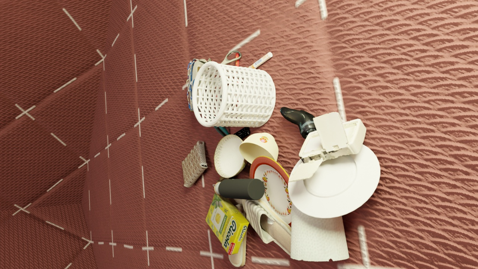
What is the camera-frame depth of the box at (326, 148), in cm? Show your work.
Edge pixels: (333, 112), (306, 179)
Physical size across the view ≈ 15.8 cm
Size in pixels = √((333 - 306)² + (179 - 112)²) = 72 px
Focal length ≈ 340 px
Distance = focal length × physical size / size in pixels = 340 × 15.8 / 72 = 74.6 cm
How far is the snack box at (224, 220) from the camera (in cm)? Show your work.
Edge pixels: (215, 194), (236, 253)
Physical size across the view ≈ 20.5 cm
Size in pixels = √((236 - 215)² + (253 - 194)²) = 63 px
Distance = focal length × physical size / size in pixels = 340 × 20.5 / 63 = 110.6 cm
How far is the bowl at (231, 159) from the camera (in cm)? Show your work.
Edge pixels: (229, 134), (229, 178)
Physical size across the view ≈ 14.4 cm
Size in pixels = 178 - 134 = 44 px
Distance = focal length × physical size / size in pixels = 340 × 14.4 / 44 = 111.3 cm
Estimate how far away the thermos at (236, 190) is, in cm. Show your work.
Edge pixels: (214, 187), (265, 190)
Physical size across the view ≈ 15.9 cm
Size in pixels = √((265 - 214)² + (190 - 187)²) = 51 px
Distance = focal length × physical size / size in pixels = 340 × 15.9 / 51 = 106.0 cm
